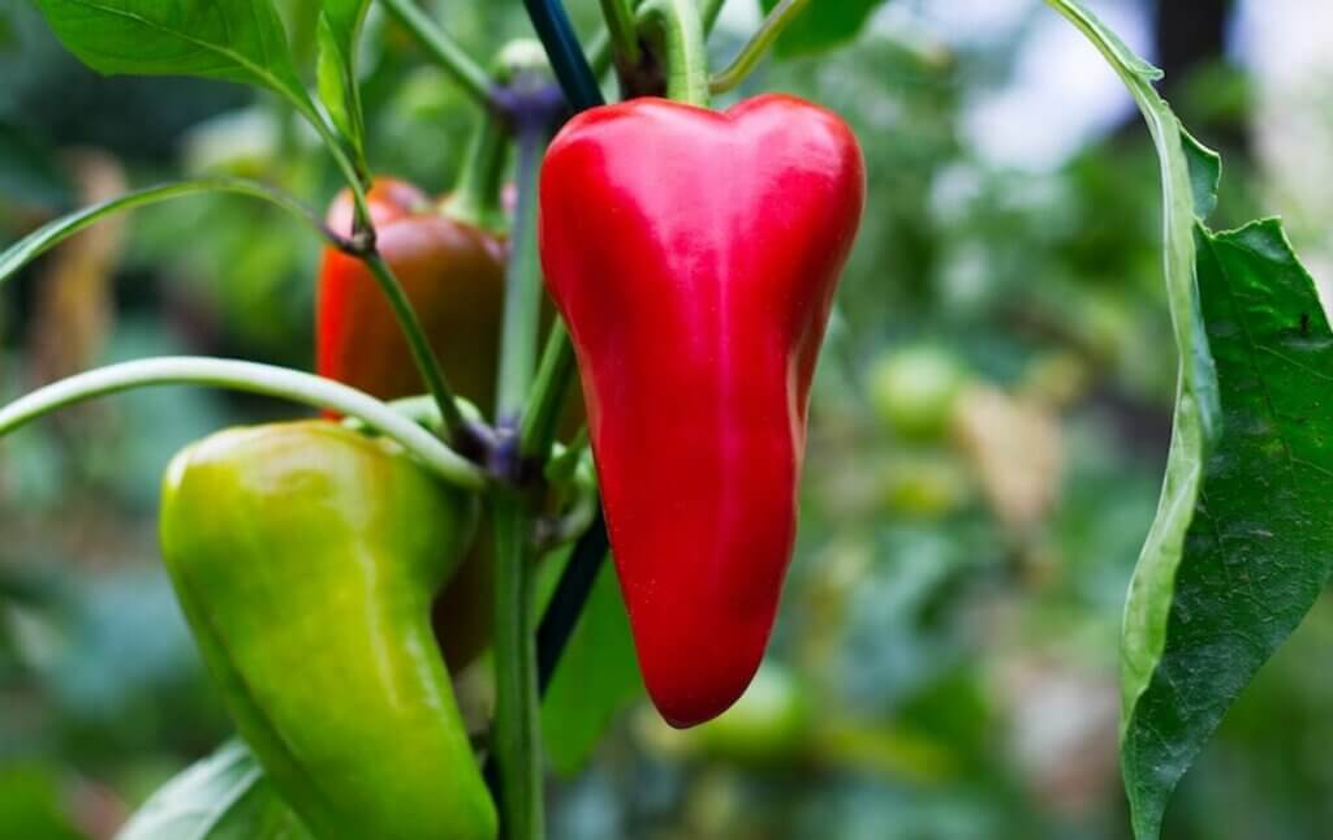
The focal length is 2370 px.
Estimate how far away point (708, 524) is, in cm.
40.5
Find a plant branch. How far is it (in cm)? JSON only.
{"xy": [521, 284], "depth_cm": 47.9}
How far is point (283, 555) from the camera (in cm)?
44.9
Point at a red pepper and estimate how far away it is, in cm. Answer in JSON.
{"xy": [700, 357], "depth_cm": 40.8}
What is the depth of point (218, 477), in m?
0.448
